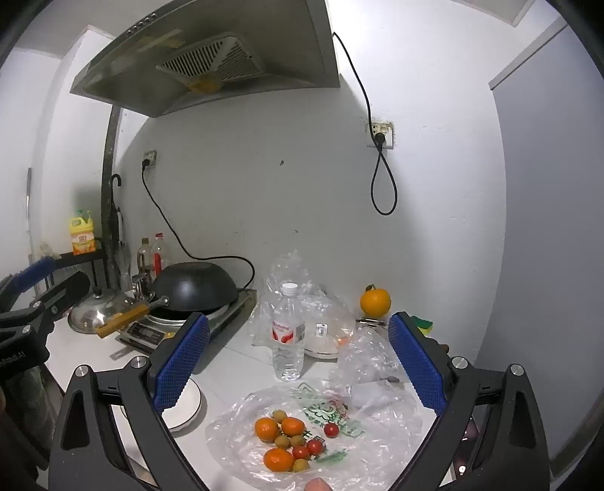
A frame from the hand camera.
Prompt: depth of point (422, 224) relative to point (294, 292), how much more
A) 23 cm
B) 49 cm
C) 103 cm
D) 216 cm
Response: A

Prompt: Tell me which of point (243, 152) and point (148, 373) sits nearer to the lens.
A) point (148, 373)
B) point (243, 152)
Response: A

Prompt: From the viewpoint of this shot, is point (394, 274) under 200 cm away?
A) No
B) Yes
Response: B

